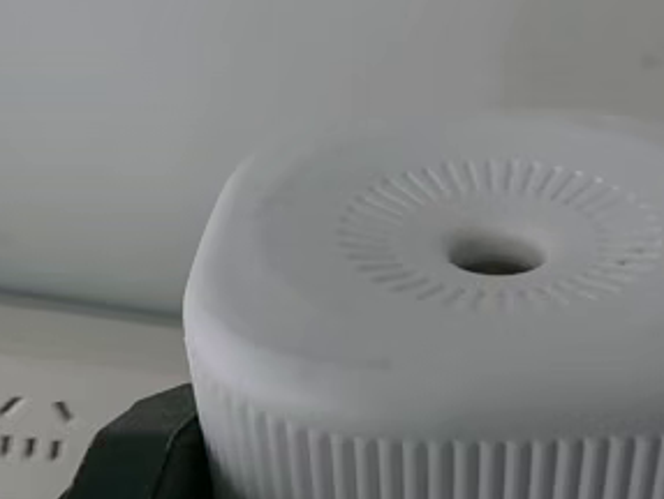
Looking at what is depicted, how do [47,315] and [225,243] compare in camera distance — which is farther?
[47,315]

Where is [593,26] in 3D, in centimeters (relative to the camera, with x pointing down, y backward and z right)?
(-5.4, -22.1, 6.4)

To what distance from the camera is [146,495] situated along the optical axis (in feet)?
0.235

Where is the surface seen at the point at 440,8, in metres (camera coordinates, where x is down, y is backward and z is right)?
(-0.056, -0.213, 0.025)

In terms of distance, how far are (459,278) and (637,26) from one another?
170 millimetres

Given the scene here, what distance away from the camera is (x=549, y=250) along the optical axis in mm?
81

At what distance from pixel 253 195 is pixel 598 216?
0.034 meters

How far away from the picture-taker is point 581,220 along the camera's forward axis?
0.085 meters

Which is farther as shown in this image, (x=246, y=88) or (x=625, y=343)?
(x=246, y=88)

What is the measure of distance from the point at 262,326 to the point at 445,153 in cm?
3.7

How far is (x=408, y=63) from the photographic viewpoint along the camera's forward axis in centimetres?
22.1

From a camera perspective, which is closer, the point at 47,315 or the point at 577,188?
the point at 577,188

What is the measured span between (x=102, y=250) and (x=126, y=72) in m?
0.054

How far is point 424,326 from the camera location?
69 mm

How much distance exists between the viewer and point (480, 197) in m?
0.091

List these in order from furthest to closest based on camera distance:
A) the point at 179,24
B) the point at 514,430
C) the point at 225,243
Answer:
1. the point at 179,24
2. the point at 225,243
3. the point at 514,430

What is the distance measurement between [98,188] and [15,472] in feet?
0.270

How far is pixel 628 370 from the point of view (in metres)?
0.064

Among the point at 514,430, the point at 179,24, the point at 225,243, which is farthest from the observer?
the point at 179,24

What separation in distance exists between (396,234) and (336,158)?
17 millimetres

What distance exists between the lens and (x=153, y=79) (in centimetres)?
21.6

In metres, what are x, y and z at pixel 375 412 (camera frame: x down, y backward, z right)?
(0.012, -0.065, 0.003)

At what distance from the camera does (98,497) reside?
0.236 ft
